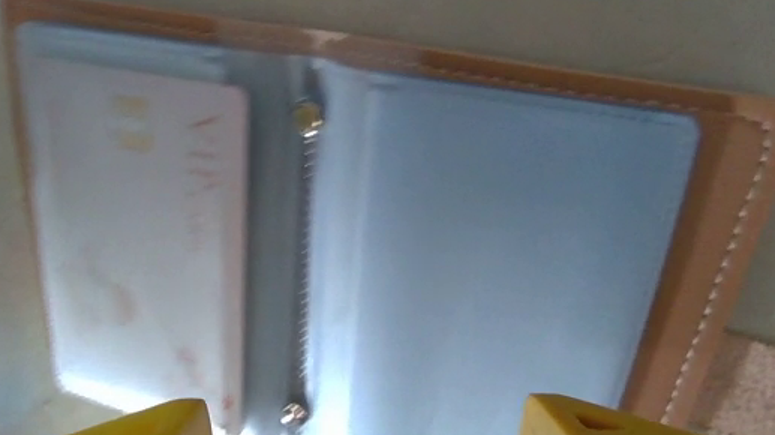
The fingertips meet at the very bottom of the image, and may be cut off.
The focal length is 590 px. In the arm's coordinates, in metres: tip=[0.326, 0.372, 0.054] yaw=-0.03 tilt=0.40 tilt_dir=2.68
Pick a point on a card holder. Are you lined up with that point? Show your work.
Card holder: pixel (483, 231)
Spot straight below the gripper: (414, 341)
Error right in the image ≈ 0.013 m
Error up in the image ≈ 0.025 m
Image right, in the arm's axes = (cos(yaw), sin(yaw)) = (cos(-0.03), sin(-0.03)) = (1.000, -0.030)
Image up, in the arm's axes = (-sin(yaw), cos(yaw)) = (0.030, 1.000)
Move = error right · image right + error up · image up = 0.013 · (1.000, -0.030) + 0.025 · (0.030, 1.000) = (0.014, 0.025) m
Goal = tip + move = (0.326, 0.372) + (0.014, 0.025) = (0.340, 0.397) m
Distance to move = √(0.014² + 0.025²) = 0.029 m
Lined up (within 0.02 m)? 0.029 ≥ 0.02, so no
